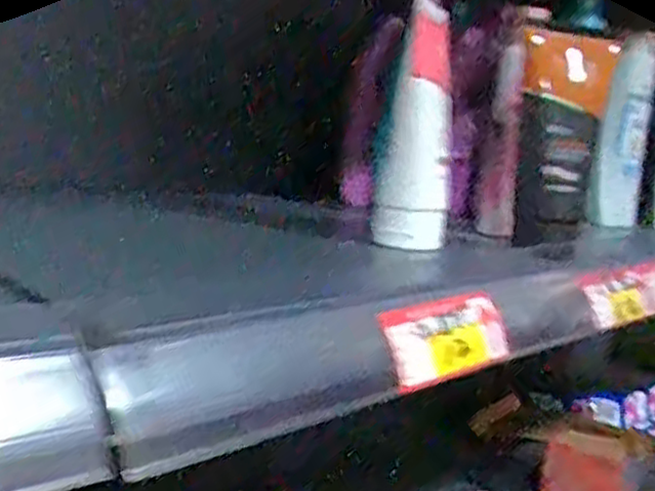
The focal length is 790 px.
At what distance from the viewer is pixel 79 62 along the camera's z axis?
46.4cm

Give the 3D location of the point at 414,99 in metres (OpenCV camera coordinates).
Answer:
(0.054, -0.089, 0.483)

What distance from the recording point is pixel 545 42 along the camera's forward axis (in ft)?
1.676

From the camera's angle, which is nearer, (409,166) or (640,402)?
(409,166)

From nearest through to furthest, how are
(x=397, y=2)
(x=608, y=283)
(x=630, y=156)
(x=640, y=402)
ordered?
(x=397, y=2) < (x=608, y=283) < (x=630, y=156) < (x=640, y=402)

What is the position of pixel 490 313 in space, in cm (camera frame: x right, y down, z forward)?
(8.6, 3.5, 40.9)

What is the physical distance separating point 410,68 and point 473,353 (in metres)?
0.185

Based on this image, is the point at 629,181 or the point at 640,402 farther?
the point at 640,402

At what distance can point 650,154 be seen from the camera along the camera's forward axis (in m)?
0.780

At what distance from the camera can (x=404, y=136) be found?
0.490 meters

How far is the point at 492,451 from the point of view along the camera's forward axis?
2.659 feet

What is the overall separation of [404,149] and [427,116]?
0.081 ft

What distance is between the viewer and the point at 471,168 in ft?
2.231

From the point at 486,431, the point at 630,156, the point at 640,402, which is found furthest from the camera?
the point at 640,402

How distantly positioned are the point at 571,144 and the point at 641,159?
0.290m

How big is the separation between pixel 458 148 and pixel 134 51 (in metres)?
0.321

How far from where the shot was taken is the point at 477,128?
669 millimetres

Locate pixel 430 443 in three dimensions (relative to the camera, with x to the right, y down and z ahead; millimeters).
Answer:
(107, 207, 815)

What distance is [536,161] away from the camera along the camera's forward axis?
1.707 ft

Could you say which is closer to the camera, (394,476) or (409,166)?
(409,166)

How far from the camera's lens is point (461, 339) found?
388 mm

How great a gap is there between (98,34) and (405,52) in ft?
0.592

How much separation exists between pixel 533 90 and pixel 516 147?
43 mm
